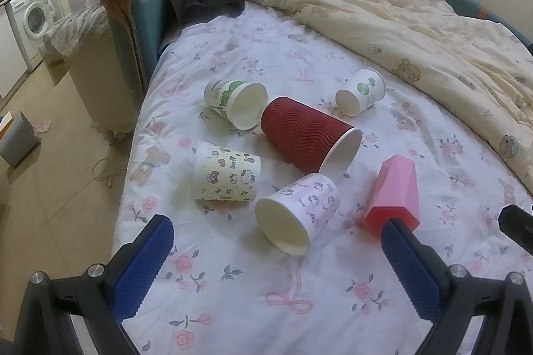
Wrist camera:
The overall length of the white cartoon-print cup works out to 8.8 centimeters.
